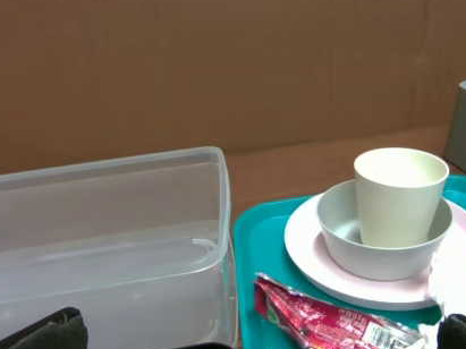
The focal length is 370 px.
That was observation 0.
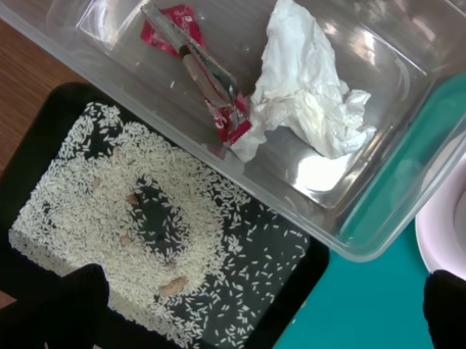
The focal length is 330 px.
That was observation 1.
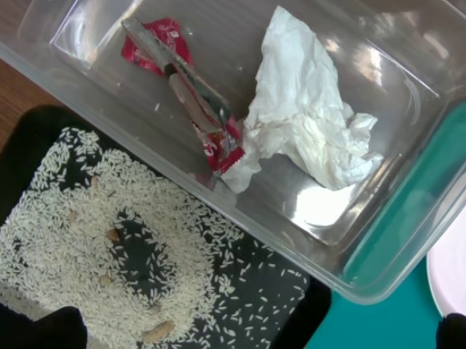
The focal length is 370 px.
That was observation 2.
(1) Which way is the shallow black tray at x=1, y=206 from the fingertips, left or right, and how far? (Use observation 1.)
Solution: 9.6 inches to the left.
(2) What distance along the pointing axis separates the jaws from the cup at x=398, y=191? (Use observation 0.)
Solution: 7.7 inches.
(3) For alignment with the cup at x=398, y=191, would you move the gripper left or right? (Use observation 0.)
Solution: Right.
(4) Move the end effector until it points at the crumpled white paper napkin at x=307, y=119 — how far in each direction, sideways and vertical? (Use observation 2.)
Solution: 1.3 inches to the right, 0.3 inches up.
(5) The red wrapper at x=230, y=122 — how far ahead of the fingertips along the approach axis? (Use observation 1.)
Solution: 7.5 inches.
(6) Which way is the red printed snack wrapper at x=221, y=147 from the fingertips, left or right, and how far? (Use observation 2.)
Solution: 1.2 inches to the left.
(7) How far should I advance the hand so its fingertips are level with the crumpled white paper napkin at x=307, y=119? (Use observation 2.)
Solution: 7.5 inches.
